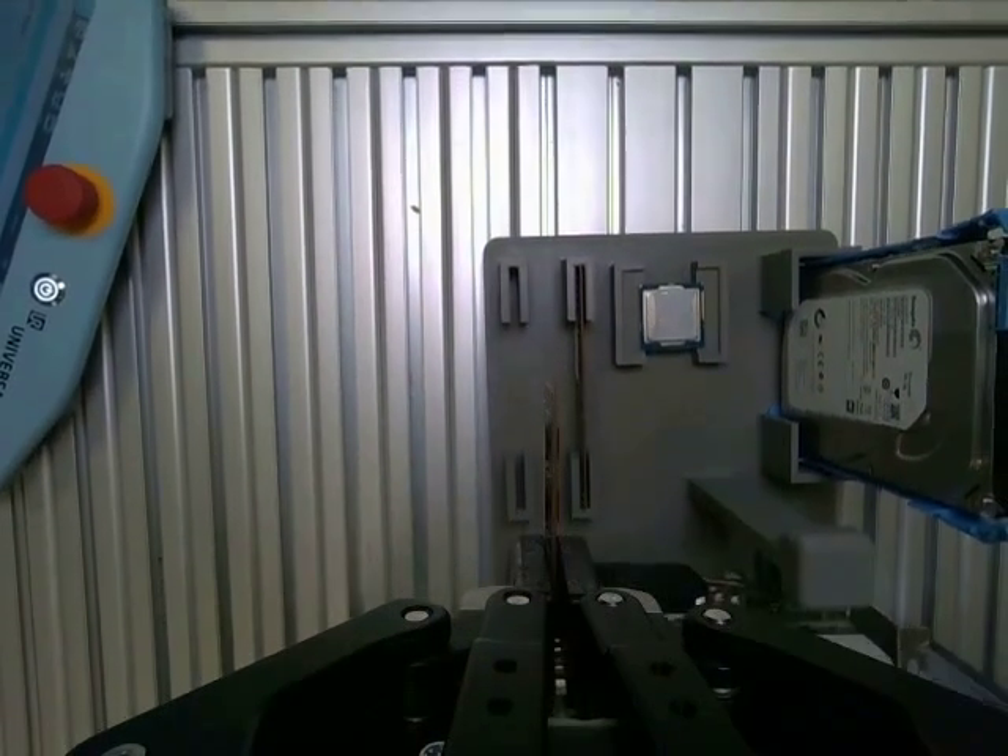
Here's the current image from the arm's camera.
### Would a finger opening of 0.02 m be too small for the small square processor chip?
Yes

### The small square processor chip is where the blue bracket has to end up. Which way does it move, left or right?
left

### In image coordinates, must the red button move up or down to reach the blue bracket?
down

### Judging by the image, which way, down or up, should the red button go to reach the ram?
down

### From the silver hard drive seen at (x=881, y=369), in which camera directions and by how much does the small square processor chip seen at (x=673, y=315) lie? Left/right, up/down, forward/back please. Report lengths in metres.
left by 0.07, then up by 0.03, then forward by 0.08

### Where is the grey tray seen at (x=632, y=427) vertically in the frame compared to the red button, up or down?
down

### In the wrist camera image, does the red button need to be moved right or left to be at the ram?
right

